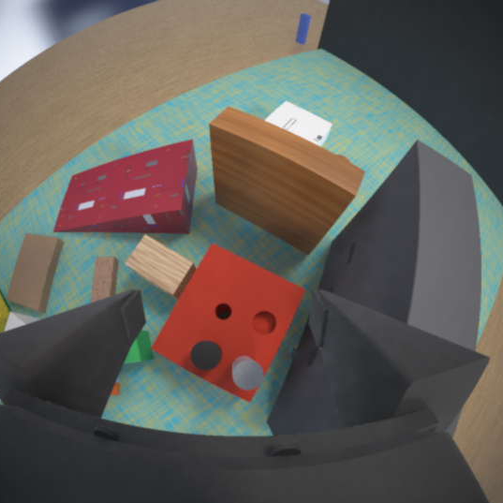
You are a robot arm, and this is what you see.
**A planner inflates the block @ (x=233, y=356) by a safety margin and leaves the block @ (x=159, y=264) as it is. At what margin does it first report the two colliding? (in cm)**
Around 0.6 cm.

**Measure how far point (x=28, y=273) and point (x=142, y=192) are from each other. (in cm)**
Around 17.7 cm.

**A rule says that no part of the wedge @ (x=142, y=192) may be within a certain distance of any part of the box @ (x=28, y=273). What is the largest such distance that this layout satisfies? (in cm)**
Around 1.1 cm.

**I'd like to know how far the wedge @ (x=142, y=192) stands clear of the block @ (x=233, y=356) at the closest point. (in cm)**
Around 4.2 cm.

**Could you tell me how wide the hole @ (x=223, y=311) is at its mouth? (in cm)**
Around 1.3 cm.

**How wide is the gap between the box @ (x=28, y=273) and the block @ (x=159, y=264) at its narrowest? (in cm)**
Around 11.7 cm.

